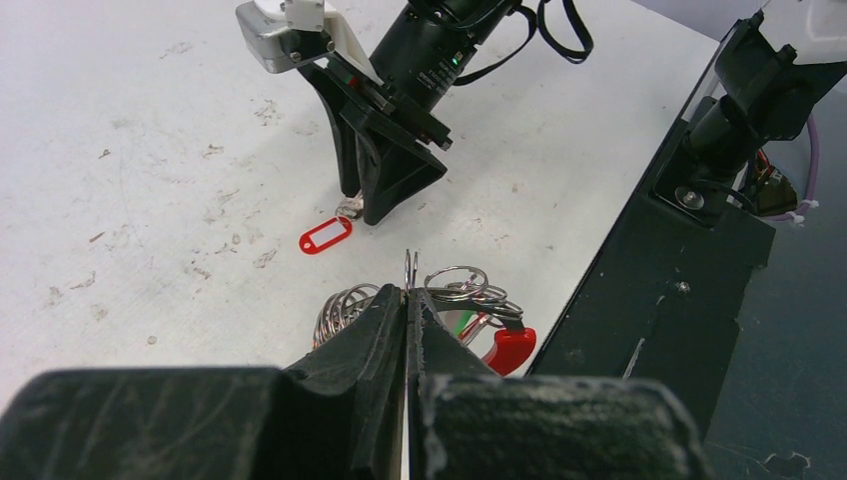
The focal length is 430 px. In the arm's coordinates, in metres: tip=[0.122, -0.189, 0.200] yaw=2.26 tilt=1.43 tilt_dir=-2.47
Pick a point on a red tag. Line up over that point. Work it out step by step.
Red tag: at (334, 230)
Spot straight below the gripper: (381, 404)
Offset right in the picture ≈ -0.050 m
Offset up in the picture ≈ 0.145 m
Picture right, in the arm's axes = (cos(yaw), sin(yaw)) = (cos(2.26), sin(2.26)) = (-0.636, 0.772)
Picture up, in the arm's axes = (-sin(yaw), cos(yaw)) = (-0.772, -0.636)
Move = offset right × picture right + offset up × picture up = -0.050 × (-0.636, 0.772) + 0.145 × (-0.772, -0.636) = (-0.080, -0.131) m
Goal = tip + move = (0.122, -0.189) + (-0.080, -0.131) = (0.042, -0.320) m
Distance to move = √((-0.080)² + (-0.131)²) = 0.153 m
Already lined up (within 0.02 m)? 0.153 ≥ 0.02, so no
